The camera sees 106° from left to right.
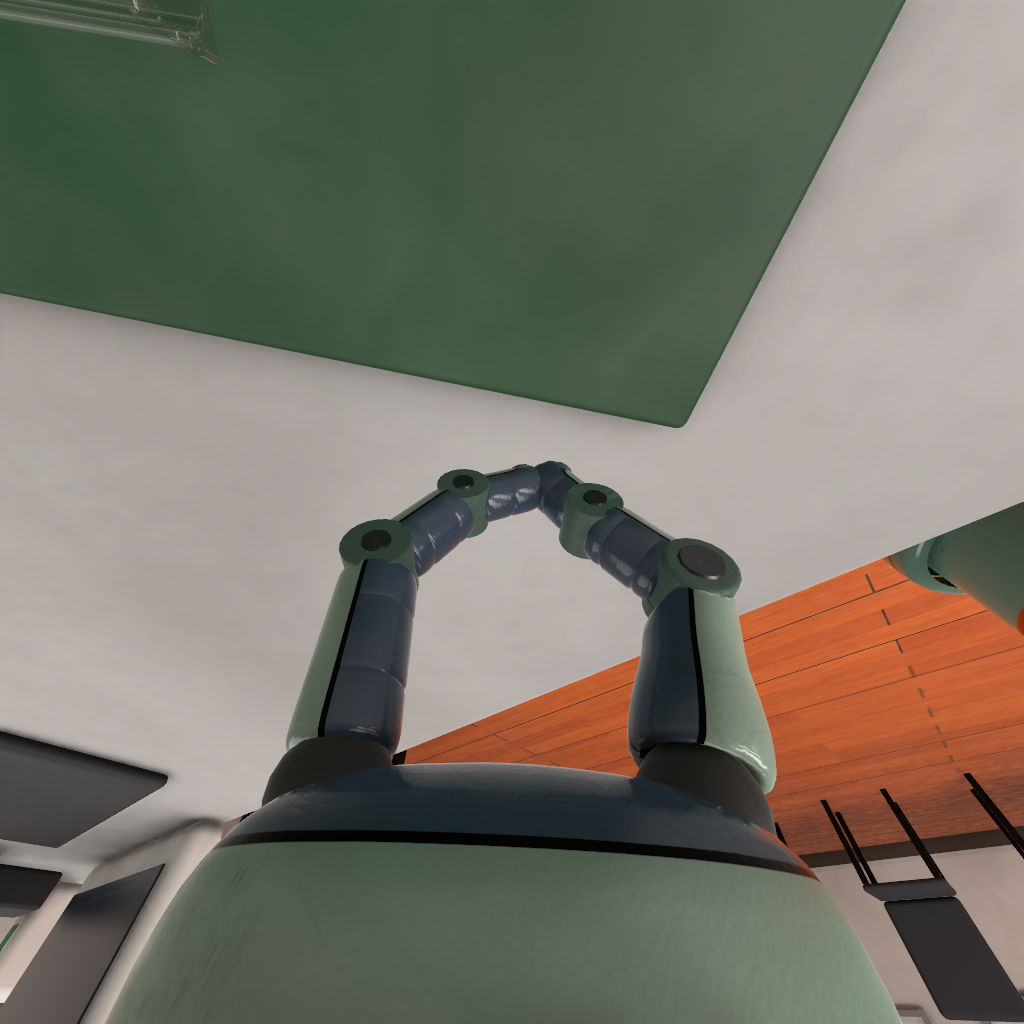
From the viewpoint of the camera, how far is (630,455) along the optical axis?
0.183 meters

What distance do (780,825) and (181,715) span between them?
4.585 meters

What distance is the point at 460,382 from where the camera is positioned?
148 millimetres

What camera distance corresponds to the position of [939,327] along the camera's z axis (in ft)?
0.481

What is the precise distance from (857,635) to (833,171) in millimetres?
2052

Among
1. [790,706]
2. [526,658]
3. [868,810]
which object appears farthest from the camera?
[868,810]

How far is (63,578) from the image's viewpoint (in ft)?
0.798

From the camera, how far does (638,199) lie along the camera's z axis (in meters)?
0.113

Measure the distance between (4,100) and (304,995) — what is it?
0.201 meters

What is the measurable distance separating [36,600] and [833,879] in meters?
5.892

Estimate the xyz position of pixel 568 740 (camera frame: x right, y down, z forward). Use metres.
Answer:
(0.331, 1.338, 2.241)

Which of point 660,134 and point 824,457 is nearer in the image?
point 660,134

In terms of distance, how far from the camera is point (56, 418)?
0.574 ft

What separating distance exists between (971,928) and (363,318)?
175.84 inches

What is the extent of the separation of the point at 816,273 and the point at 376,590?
0.180 metres

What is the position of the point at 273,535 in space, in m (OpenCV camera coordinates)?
(-0.136, 0.013, 0.218)

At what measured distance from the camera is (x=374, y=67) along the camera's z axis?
0.098m

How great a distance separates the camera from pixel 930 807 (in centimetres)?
289.7

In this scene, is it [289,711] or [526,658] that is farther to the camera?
[289,711]

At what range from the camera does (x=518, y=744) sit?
2.286m

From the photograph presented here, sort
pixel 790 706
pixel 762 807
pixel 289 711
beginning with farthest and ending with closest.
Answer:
pixel 790 706
pixel 289 711
pixel 762 807

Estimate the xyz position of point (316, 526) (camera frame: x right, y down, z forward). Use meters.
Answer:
(-0.109, 0.008, 0.213)
